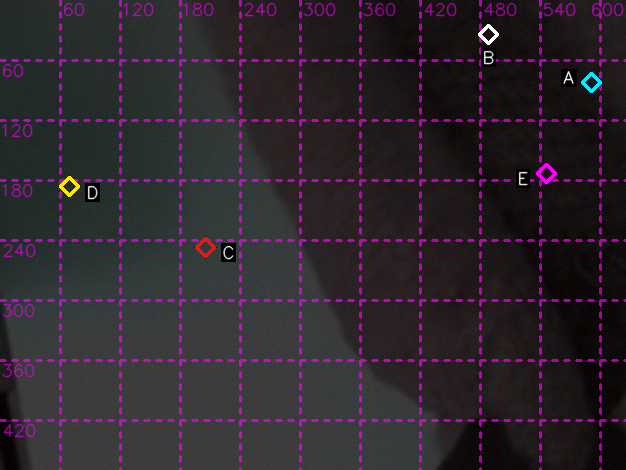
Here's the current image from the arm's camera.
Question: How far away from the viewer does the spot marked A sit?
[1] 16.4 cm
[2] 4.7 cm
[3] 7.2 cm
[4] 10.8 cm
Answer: 4

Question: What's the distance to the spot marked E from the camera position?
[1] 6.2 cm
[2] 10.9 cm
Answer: 2

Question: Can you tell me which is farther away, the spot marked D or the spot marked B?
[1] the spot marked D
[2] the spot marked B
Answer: 1

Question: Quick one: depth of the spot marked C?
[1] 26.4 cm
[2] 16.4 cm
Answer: 2

